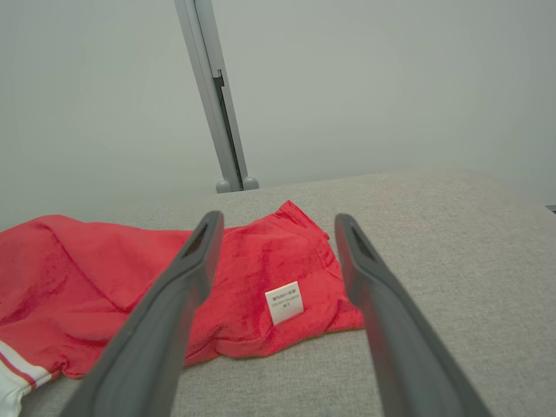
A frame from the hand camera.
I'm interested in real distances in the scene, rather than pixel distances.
Any idea how far the point at 247,98 is from the point at 310,387? approx. 58.3 centimeters
Give an estimate of the distance between the point at 116,157 and the point at 42,84. approx. 21.4 centimeters
Going by depth from the camera, is the point at 42,84 the nearer one relative to the point at 310,387? no
